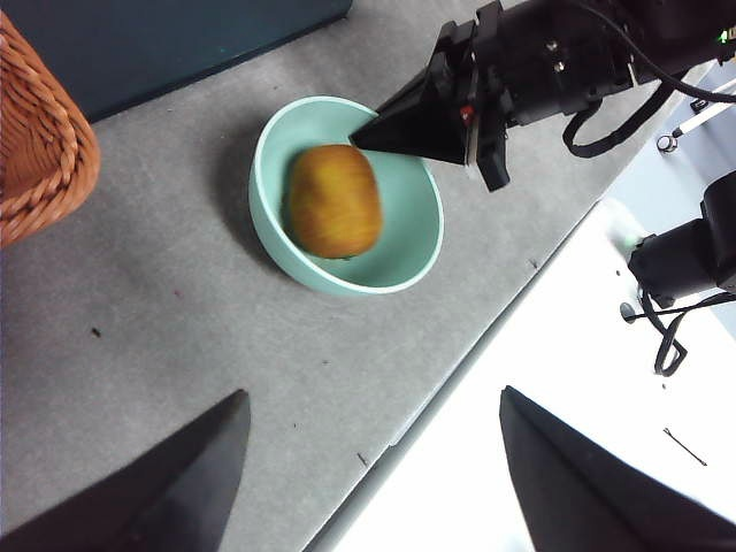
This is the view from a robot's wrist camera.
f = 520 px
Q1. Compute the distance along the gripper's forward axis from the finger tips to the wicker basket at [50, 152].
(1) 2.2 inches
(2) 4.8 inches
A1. 2

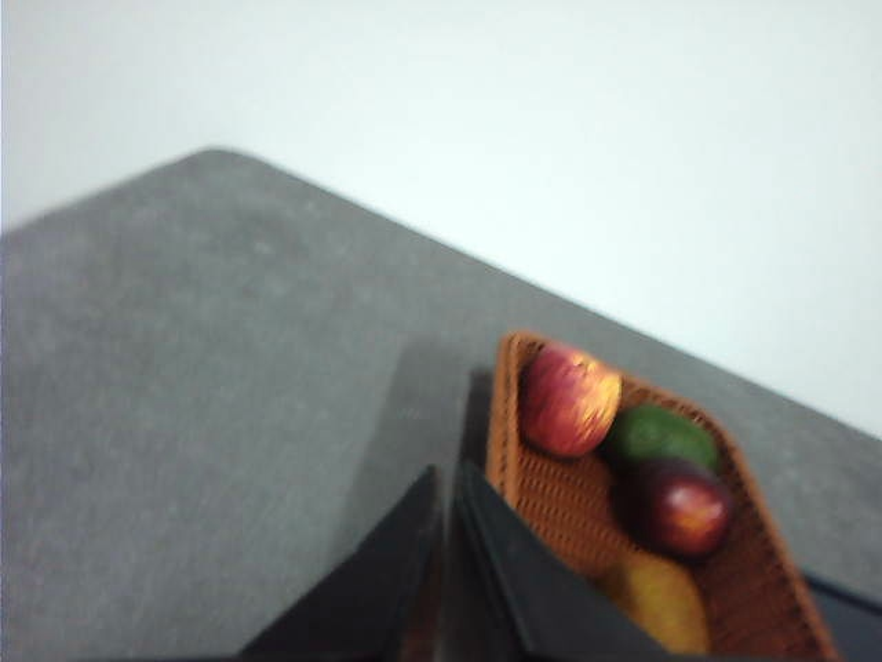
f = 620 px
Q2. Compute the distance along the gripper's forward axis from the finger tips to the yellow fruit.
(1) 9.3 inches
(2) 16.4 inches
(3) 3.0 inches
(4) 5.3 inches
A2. 4

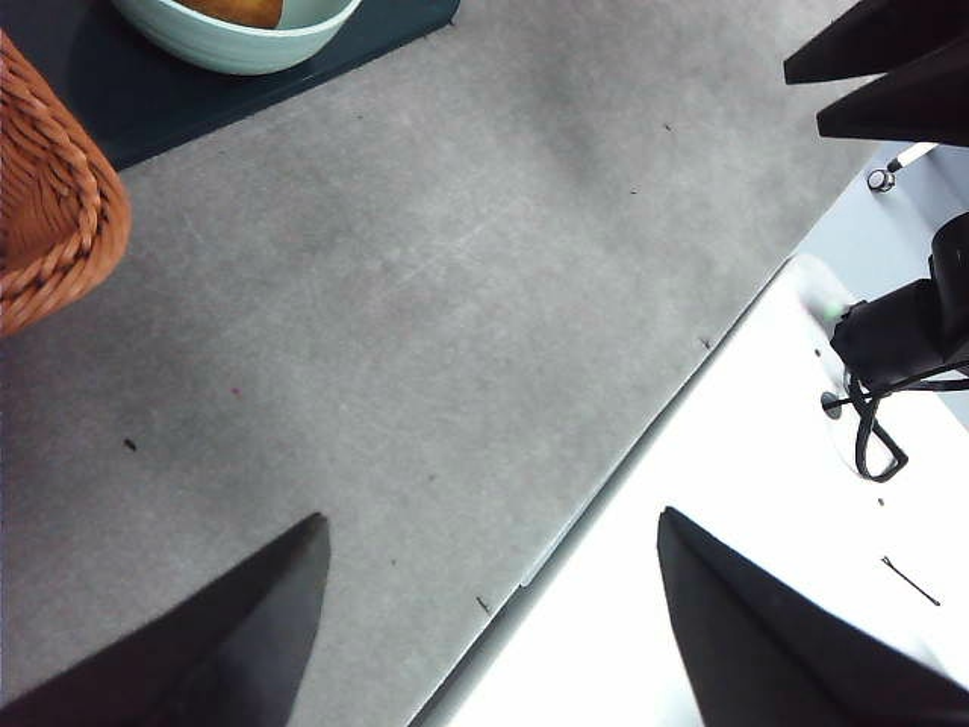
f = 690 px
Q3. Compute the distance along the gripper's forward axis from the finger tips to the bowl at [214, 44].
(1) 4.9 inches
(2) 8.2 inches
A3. 2

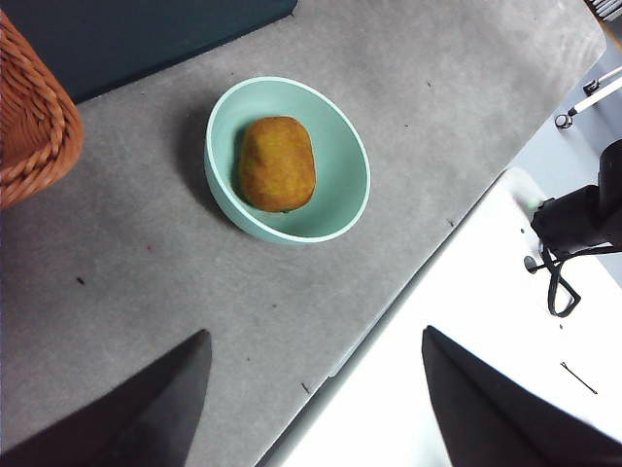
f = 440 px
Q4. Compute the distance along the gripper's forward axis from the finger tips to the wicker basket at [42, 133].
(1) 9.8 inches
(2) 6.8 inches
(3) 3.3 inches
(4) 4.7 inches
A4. 4

